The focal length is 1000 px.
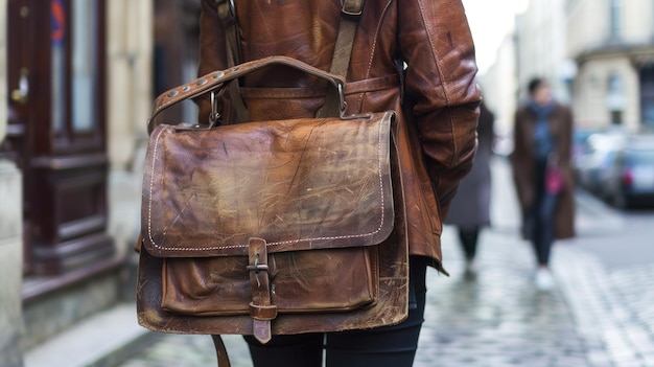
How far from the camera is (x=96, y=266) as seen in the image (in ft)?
23.1

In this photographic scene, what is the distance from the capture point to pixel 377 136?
85.1 inches

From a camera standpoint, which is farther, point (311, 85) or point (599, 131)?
point (599, 131)

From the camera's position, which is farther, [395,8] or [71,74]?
[71,74]

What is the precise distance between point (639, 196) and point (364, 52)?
16.8 meters

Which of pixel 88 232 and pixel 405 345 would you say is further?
pixel 88 232

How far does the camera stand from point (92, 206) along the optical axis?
24.3 feet

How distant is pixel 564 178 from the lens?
8.72 metres

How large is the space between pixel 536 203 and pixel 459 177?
6477mm

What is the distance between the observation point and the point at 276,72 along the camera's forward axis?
2.37 meters

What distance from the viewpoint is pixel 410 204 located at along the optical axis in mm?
2252

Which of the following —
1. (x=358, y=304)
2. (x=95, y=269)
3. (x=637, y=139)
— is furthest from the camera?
(x=637, y=139)

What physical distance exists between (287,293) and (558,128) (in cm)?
694

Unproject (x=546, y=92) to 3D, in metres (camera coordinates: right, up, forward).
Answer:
(1.95, 0.81, 8.84)

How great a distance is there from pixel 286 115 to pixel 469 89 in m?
0.44

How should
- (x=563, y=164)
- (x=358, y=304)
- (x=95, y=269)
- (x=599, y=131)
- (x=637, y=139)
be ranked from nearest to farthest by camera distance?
(x=358, y=304) → (x=95, y=269) → (x=563, y=164) → (x=637, y=139) → (x=599, y=131)

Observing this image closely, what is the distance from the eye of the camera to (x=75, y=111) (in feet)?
23.8

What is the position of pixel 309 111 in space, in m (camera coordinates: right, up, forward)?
(-0.04, 0.17, 2.34)

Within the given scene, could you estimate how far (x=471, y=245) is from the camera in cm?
899

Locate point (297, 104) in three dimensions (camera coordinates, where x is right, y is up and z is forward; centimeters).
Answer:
(-7, 19, 235)

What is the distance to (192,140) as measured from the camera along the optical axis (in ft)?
7.47

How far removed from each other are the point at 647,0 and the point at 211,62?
50991mm

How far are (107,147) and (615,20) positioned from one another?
157 ft
